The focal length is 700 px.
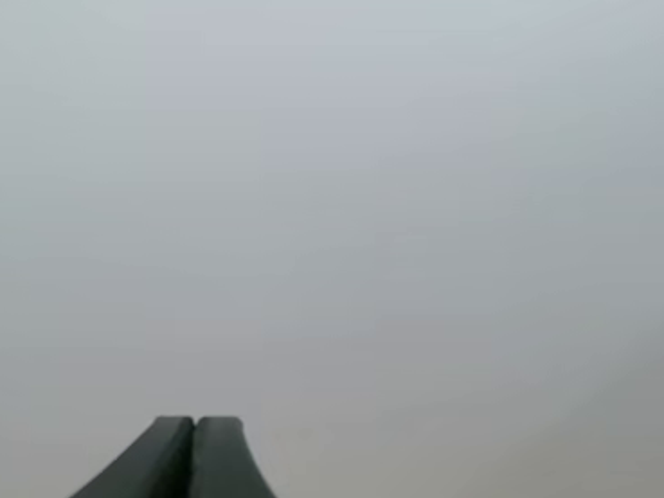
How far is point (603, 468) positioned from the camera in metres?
0.54

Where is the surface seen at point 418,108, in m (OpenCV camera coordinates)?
(0.061, -0.100, 0.512)

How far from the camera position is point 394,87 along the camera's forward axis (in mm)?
510

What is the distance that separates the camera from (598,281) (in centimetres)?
52.9

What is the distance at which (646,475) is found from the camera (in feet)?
1.77

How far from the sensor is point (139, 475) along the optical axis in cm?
9.1

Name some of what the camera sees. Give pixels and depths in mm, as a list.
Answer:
- plain pale wall (261,112): 504 mm

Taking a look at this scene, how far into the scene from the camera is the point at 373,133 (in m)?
0.51

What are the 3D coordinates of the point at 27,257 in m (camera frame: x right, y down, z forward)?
(-0.226, 0.007, 0.503)

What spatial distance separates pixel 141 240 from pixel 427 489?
0.29 m

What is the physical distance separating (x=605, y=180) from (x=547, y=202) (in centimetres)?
4.4

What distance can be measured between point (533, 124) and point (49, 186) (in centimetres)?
35.3

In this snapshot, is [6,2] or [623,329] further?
[623,329]

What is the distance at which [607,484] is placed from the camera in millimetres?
538

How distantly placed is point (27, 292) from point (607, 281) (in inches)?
16.90

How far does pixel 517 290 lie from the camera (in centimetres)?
52.7
